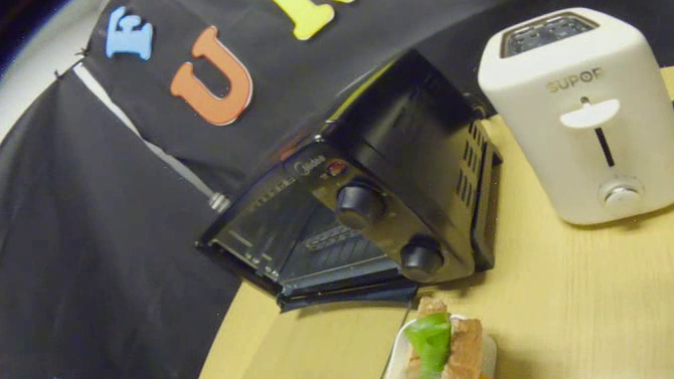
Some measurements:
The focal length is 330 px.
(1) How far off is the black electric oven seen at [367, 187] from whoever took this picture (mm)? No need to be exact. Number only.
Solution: 205
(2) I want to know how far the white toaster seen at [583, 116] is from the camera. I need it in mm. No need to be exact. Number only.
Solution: 136
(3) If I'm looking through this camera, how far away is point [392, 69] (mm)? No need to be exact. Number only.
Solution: 276
